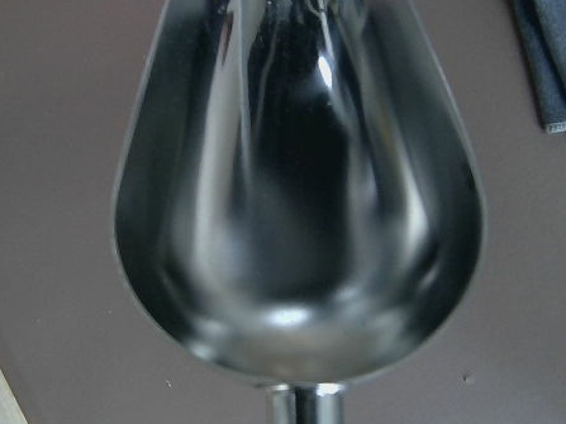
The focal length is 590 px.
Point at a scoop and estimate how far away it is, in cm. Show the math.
Position in the image: (300, 201)
Endpoints: (120, 260), (479, 249)
Size in pixels = sqrt((479 - 120)**2 + (260 - 249)**2) = 359 px
Actual size ~ 8.5 cm
Distance from the camera = focal length * actual size / size in pixels = 590 * 8.5 / 359 = 14.0 cm
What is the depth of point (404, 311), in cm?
13.2
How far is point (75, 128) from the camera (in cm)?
37.2
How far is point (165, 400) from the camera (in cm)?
37.9
